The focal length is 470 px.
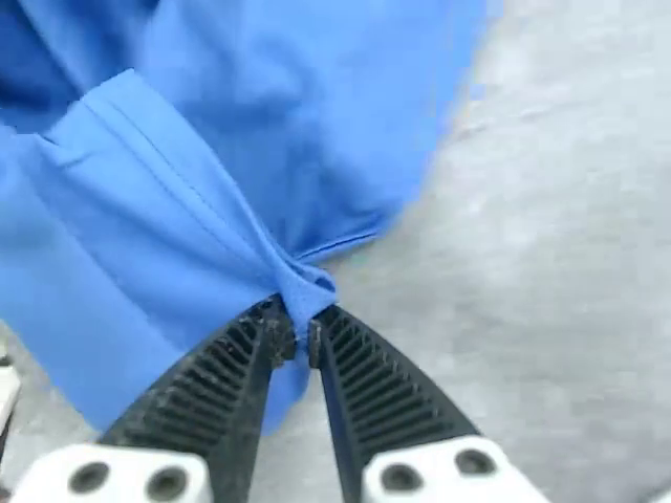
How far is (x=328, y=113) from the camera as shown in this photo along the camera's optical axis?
0.582 feet

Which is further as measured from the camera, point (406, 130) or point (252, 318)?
point (406, 130)

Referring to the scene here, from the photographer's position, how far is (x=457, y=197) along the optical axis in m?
0.203

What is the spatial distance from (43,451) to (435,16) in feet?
0.890

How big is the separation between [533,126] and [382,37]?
0.237 feet

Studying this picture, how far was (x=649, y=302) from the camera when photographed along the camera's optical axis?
0.220 meters

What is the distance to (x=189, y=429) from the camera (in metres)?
0.085

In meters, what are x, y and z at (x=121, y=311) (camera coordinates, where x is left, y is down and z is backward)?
(0.064, 0.021, -0.147)

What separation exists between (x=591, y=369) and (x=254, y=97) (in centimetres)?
20.0

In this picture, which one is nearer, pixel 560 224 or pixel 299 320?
pixel 299 320

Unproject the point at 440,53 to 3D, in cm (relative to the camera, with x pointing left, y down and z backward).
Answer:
(-4.3, -7.3, -18.3)

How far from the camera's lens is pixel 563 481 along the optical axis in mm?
252

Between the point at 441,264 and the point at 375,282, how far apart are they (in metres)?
0.030

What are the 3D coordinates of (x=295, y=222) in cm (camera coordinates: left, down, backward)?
(1.3, -0.9, -18.7)

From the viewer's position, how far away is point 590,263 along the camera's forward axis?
21.4cm

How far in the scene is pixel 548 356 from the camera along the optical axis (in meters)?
0.229

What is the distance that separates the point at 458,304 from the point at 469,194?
2.02 inches

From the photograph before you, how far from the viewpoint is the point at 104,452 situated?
75mm

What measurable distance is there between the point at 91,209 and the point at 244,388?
7.7 centimetres

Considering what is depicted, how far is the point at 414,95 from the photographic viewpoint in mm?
184

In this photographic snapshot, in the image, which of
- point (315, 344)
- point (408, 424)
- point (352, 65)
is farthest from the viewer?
point (352, 65)

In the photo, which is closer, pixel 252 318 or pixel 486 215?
pixel 252 318

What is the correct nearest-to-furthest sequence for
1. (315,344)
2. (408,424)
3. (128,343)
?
(408,424) < (315,344) < (128,343)
